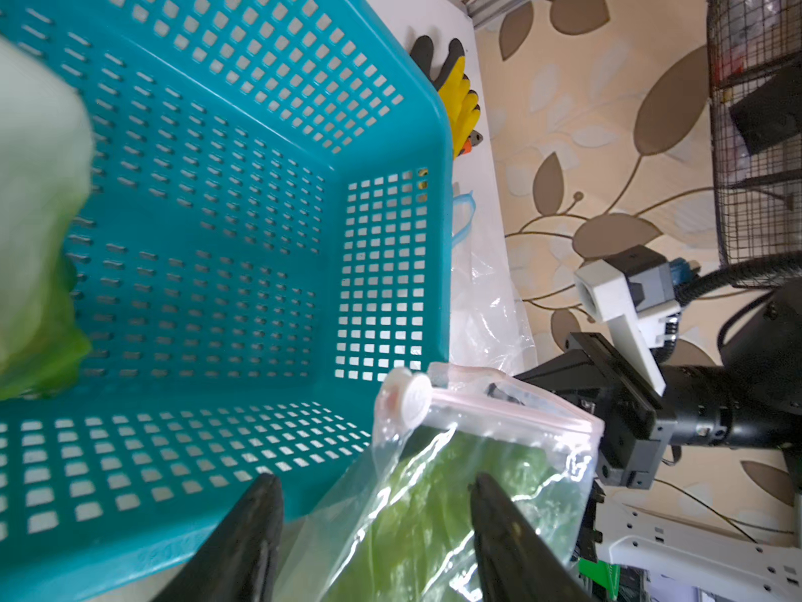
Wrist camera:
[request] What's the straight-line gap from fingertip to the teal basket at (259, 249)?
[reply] 21 centimetres
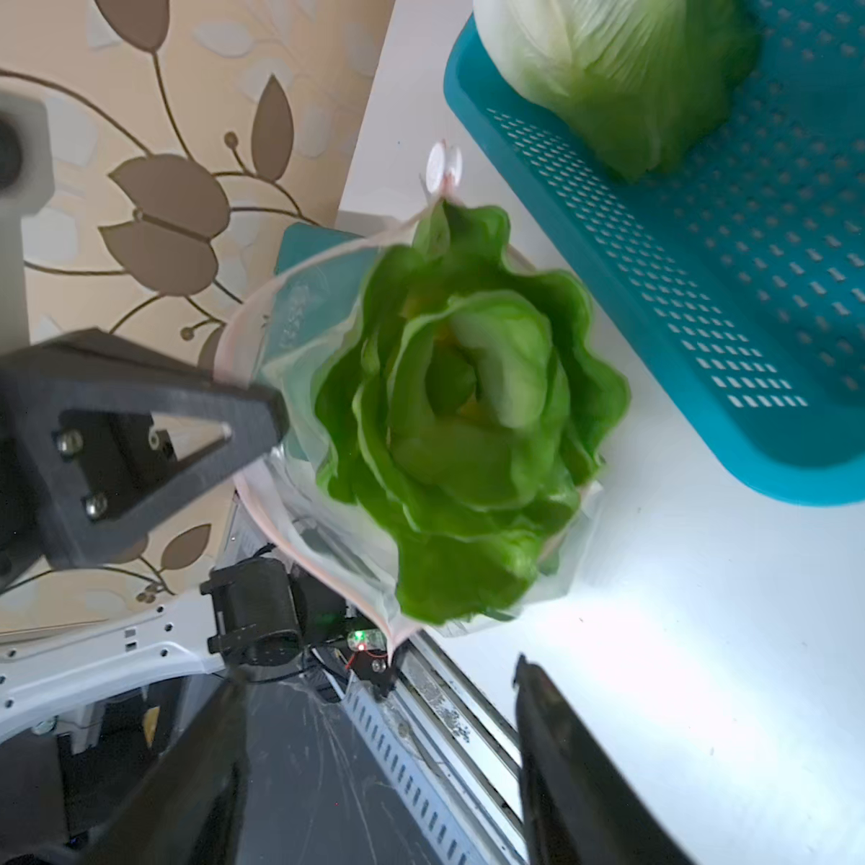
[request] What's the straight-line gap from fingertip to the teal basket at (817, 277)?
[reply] 31 centimetres
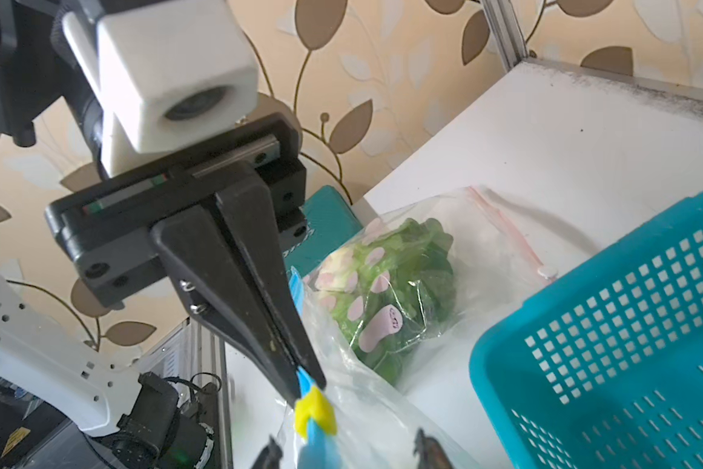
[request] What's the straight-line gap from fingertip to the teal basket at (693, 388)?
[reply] 35 centimetres
